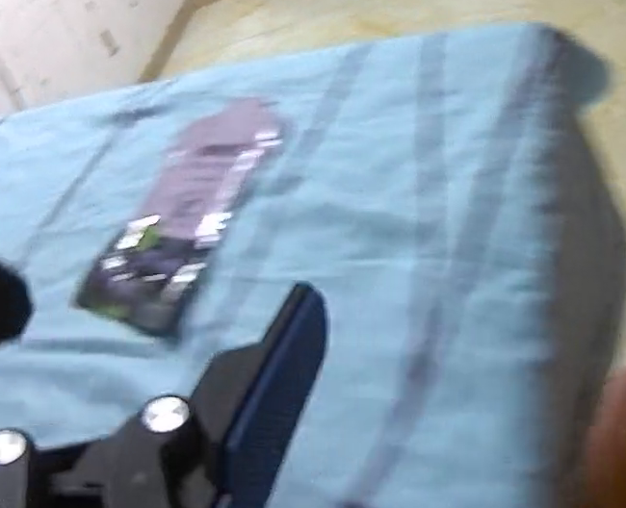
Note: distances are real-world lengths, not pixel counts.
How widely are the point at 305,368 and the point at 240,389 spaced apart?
0.02 m

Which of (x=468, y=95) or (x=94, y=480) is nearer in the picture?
(x=94, y=480)

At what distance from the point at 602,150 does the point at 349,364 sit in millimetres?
1181

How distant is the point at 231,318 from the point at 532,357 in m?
0.11

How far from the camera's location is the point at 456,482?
156mm

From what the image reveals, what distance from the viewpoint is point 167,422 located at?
0.08 meters

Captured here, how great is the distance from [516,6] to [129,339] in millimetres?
1780

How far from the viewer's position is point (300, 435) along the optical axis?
185 mm

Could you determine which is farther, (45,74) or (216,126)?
(45,74)

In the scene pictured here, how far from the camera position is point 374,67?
298mm

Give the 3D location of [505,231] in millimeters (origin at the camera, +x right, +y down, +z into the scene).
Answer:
(67, -7, 199)

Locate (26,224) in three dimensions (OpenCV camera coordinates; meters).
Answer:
(-0.185, -0.010, 0.346)

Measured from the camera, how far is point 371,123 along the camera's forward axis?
0.27 metres

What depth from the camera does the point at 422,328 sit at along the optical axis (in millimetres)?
191

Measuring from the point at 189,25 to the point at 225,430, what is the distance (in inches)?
107.78

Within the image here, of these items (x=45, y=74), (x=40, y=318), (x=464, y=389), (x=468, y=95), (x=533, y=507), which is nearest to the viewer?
(x=533, y=507)

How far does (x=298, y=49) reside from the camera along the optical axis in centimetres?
198.9

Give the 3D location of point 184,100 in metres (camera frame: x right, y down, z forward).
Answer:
(-0.082, -0.090, 0.353)

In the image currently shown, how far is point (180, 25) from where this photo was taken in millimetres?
2514

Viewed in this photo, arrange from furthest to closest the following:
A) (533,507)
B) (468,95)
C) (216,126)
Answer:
(216,126), (468,95), (533,507)

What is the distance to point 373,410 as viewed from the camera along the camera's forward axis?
18.0 centimetres

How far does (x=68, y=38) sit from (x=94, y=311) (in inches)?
71.17

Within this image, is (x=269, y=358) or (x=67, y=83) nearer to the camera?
(x=269, y=358)
